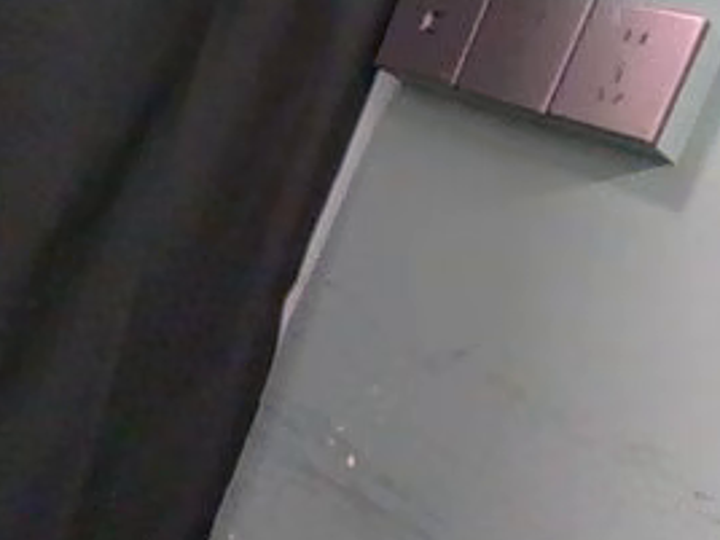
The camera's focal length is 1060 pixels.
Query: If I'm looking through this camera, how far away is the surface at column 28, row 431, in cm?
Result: 85.6
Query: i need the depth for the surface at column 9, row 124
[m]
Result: 0.787
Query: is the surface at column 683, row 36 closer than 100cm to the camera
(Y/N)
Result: Y.
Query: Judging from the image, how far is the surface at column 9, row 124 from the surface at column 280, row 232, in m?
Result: 0.220
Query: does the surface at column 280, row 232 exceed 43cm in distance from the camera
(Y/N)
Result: Y.
